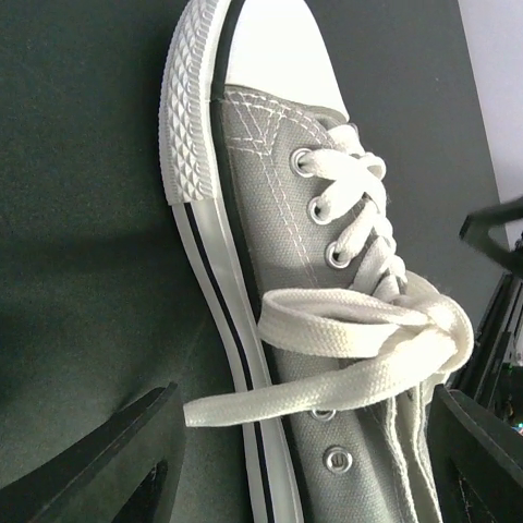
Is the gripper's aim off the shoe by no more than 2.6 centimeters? no
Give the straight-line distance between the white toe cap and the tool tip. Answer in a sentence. The straight-line distance between the gripper tips and the white toe cap is 11.4 centimeters.
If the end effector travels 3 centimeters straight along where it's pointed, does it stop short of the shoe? yes
